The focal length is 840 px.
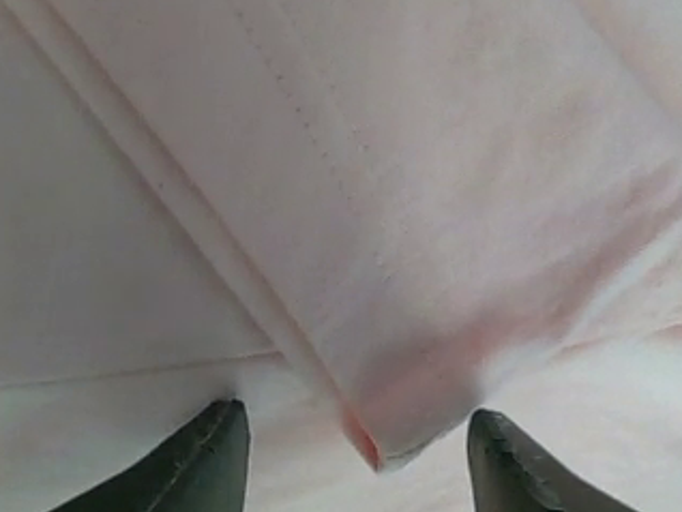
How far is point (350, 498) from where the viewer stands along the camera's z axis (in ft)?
0.58

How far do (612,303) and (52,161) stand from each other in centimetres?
10.1

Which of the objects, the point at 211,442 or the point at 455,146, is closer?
the point at 211,442

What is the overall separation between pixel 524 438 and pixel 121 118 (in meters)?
0.08

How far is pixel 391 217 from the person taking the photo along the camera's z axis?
0.15 metres

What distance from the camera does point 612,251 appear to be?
0.15 metres

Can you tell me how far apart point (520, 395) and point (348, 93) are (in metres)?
0.08

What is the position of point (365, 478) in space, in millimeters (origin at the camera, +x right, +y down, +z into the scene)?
(5, 48, 177)

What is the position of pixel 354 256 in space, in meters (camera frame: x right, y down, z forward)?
(0.003, 0.000, 0.148)

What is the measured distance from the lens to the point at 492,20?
0.463ft

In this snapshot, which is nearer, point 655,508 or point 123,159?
point 123,159

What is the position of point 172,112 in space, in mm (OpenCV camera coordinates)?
(-25, -22, 130)

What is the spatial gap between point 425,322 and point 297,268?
26 mm

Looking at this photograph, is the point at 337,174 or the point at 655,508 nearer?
the point at 337,174

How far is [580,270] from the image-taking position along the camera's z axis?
155 millimetres

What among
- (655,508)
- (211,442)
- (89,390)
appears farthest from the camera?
(655,508)

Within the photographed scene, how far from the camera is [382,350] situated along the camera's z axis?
0.15 m

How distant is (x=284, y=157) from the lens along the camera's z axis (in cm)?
13.9

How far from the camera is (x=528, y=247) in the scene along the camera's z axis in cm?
15.4

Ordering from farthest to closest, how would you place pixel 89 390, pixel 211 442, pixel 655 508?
pixel 655 508 → pixel 89 390 → pixel 211 442

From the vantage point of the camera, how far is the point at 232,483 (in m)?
0.14
